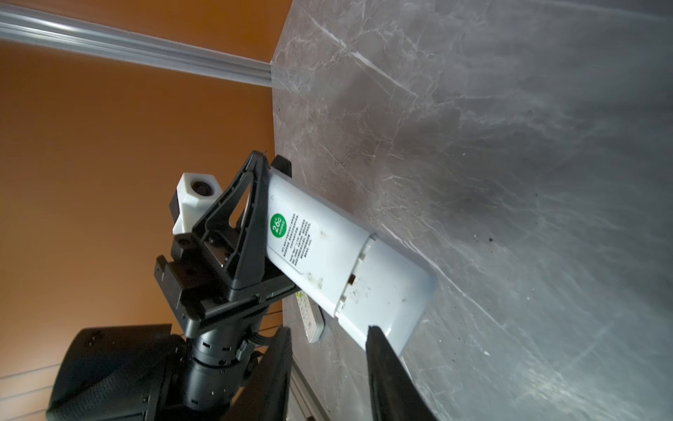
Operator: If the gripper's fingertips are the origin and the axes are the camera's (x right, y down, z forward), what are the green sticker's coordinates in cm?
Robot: (-3.1, -3.7, 6.1)
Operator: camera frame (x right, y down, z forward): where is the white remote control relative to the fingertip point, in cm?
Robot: (0.7, -2.4, 3.6)
